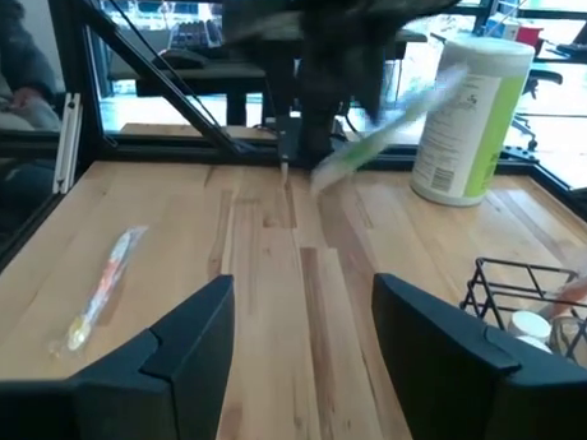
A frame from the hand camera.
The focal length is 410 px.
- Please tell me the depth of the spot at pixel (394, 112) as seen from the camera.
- 311 mm
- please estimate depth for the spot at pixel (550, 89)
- 3355 mm
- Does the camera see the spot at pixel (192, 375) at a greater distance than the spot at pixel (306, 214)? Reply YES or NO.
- NO
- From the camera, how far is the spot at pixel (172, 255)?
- 456 mm
